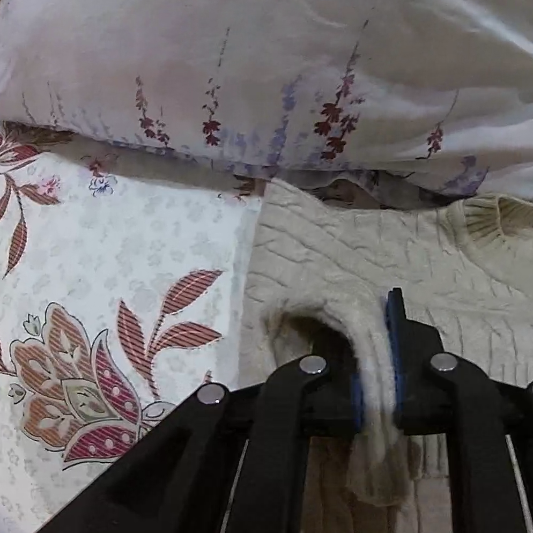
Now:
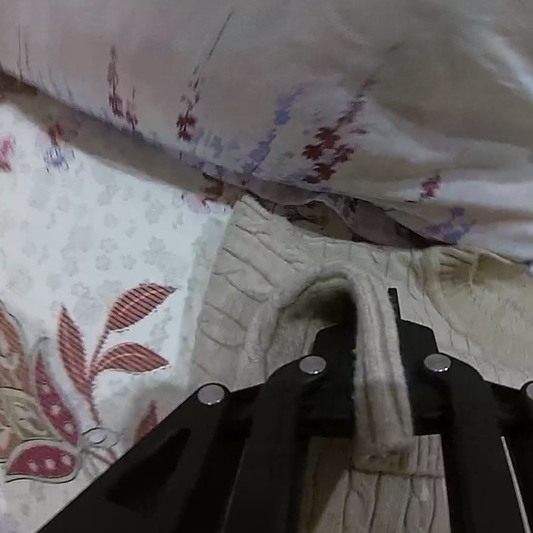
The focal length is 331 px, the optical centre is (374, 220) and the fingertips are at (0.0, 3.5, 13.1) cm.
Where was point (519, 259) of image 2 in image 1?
out of view
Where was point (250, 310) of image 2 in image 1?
[289, 273]
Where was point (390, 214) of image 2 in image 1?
[409, 180]
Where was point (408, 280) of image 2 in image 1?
[439, 238]
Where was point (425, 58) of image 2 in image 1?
[393, 25]
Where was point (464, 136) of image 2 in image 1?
[452, 87]
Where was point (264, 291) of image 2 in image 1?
[301, 253]
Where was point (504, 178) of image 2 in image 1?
[504, 121]
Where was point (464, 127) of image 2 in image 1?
[449, 79]
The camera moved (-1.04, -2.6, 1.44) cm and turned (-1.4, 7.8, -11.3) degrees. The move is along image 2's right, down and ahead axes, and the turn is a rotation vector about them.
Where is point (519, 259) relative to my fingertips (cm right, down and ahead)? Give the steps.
Same point in image 1: out of view, so can't triangulate
Depth by eye ≈ 22.3 cm
Right of the camera ≈ 10.6 cm
Down from the camera ≈ 2.8 cm
Offset = (right, down, depth) − fingertips = (10.6, 2.8, 22.3) − (0.0, 3.5, 13.1) = (10.6, -0.7, 9.2) cm
Between the fingers? no
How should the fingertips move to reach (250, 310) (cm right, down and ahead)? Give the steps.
Same point in image 1: (289, 273)
Lens distortion: too large to triangulate
Depth by eye ≈ 12.5 cm
Right of the camera ≈ -5.1 cm
Down from the camera ≈ 3.7 cm
Offset = (right, down, depth) − fingertips = (-5.1, 3.7, 12.5) − (0.0, 3.5, 13.1) = (-5.1, 0.2, -0.6) cm
Between the fingers? no
